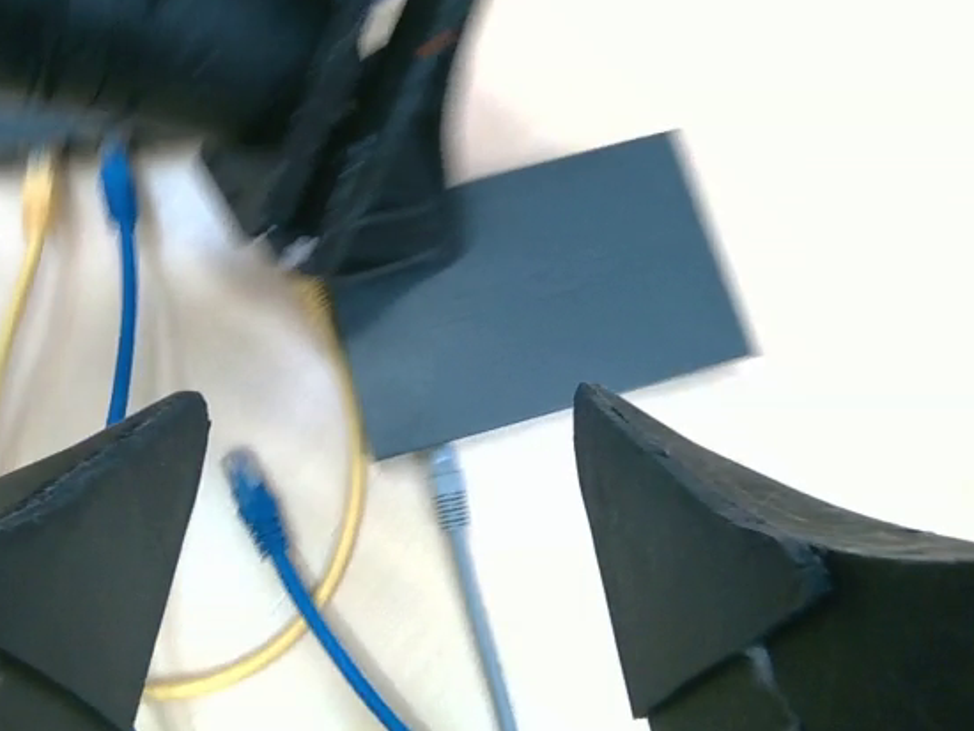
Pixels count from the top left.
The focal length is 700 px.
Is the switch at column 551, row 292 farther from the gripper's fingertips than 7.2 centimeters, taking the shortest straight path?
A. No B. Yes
B
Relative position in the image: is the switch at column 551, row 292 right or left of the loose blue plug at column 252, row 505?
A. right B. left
A
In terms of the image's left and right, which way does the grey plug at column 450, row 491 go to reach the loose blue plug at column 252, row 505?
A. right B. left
B
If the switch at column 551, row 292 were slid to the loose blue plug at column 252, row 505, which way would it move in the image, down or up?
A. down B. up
A
